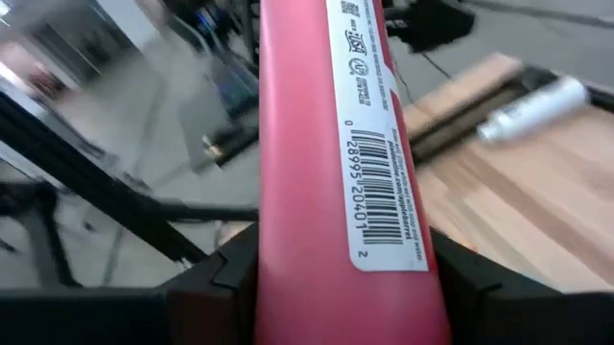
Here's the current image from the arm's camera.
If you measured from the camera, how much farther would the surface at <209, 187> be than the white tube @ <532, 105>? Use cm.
182.9
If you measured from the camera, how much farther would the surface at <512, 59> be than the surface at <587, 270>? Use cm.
29.8
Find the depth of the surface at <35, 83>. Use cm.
441.4
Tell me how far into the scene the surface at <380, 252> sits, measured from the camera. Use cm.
6.6
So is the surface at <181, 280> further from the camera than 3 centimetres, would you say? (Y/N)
Y
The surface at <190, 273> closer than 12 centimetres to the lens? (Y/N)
Y
